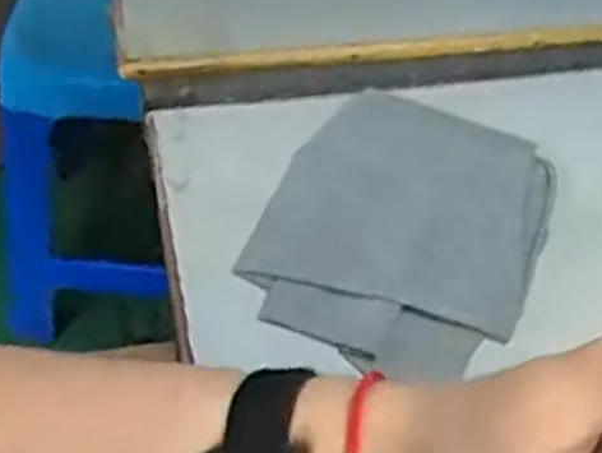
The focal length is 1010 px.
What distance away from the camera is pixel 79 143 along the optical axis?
1584mm

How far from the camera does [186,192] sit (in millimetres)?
517

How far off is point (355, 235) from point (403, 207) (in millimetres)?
30

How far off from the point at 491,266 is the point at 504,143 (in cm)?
7.2

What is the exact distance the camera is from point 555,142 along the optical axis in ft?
1.776

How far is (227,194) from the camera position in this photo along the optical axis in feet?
1.728

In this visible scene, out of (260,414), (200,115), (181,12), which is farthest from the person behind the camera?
(181,12)

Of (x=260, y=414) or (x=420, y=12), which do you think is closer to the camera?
(x=260, y=414)

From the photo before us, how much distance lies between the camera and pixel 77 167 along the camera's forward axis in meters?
1.633

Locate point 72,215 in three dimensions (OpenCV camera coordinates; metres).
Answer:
(-0.383, -0.019, 1.716)

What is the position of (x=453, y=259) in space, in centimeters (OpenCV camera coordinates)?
(7.4, 1.6, 48.7)

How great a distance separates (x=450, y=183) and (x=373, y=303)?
0.082 meters

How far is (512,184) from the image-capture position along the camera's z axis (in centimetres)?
50.8

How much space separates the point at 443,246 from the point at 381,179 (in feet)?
0.147

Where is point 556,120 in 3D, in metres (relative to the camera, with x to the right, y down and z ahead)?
(0.143, -0.059, 0.559)

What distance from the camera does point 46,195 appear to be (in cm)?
169.6

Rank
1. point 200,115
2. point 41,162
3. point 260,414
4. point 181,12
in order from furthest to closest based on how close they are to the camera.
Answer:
point 41,162
point 181,12
point 200,115
point 260,414

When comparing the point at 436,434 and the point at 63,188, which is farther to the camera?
the point at 63,188

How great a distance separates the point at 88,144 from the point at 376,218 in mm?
1173

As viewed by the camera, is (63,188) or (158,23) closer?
(158,23)

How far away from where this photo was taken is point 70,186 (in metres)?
1.668

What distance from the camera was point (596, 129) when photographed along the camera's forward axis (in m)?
0.553

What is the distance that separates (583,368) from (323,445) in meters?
0.090
